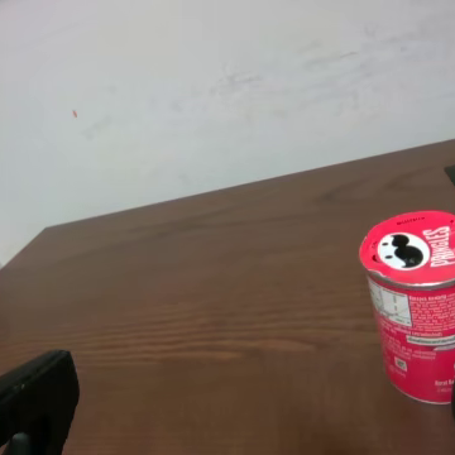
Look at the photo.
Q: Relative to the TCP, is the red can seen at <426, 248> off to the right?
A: Yes
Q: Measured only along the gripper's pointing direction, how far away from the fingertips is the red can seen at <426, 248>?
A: 5.4in
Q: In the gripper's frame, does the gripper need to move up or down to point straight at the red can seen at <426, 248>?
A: Down
